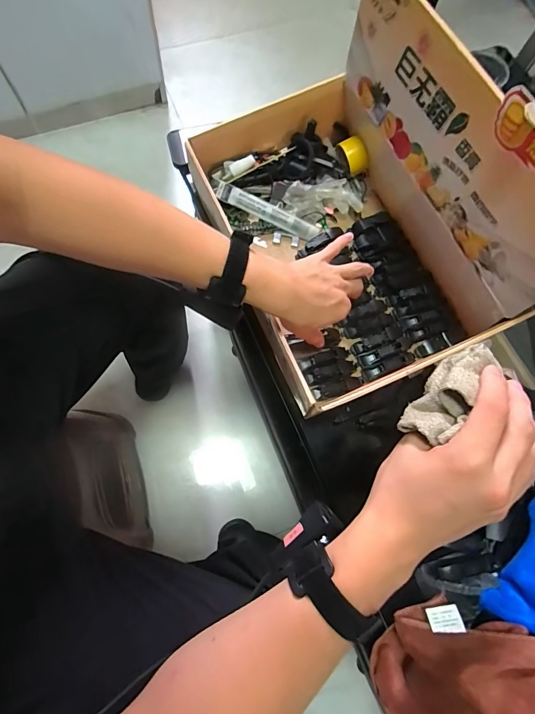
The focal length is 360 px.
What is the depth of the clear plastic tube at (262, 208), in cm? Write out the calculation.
Edges: (215, 188), (317, 236)
Actual span ≈ 16.9 cm
Span in the image = √((317 − 215)² + (236 − 188)²) = 113 px
Depth = focal length × actual span / span in the image = 360 × 16.9 / 113 = 53.8 cm
